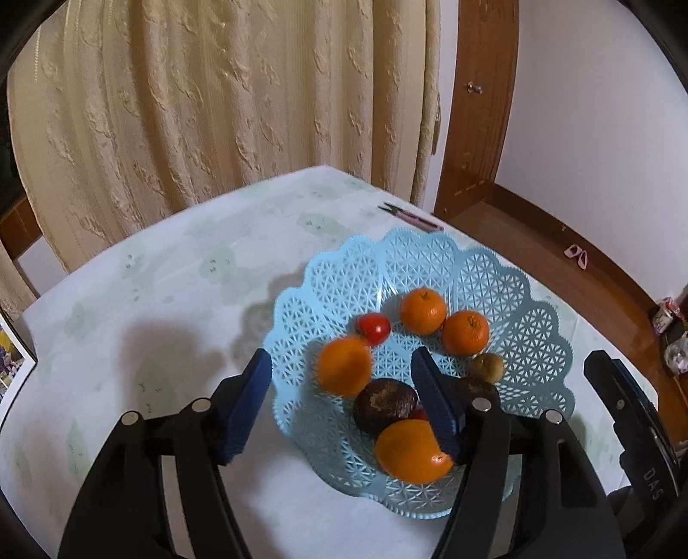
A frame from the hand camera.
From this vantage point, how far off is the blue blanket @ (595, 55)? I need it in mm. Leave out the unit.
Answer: No blue blanket in this image.
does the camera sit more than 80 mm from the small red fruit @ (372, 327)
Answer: Yes.
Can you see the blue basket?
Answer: Yes.
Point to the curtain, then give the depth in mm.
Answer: (215, 108), 440 mm
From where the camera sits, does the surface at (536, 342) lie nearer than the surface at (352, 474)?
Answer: No.
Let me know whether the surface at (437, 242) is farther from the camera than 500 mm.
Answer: No.
